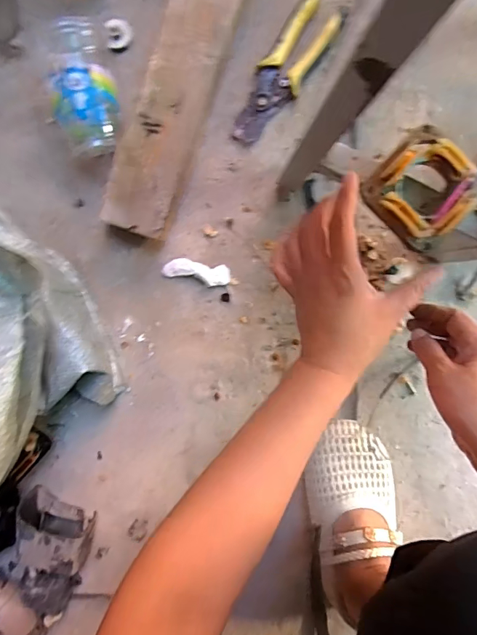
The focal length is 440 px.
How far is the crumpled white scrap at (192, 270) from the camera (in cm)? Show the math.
Edge pixels: (162, 267), (231, 278)
True span ≈ 8.2 cm
Span in pixels = √((231 − 162)² + (278 − 267)²) = 70 px
Depth = focal length × true span / span in pixels = 440 × 8.2 / 70 = 51.5 cm
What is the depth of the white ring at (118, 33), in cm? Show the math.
Edge pixels: (118, 18), (118, 52)
True span ≈ 3.8 cm
Span in pixels = 52 − 18 = 34 px
Depth = focal length × true span / span in pixels = 440 × 3.8 / 34 = 49.2 cm
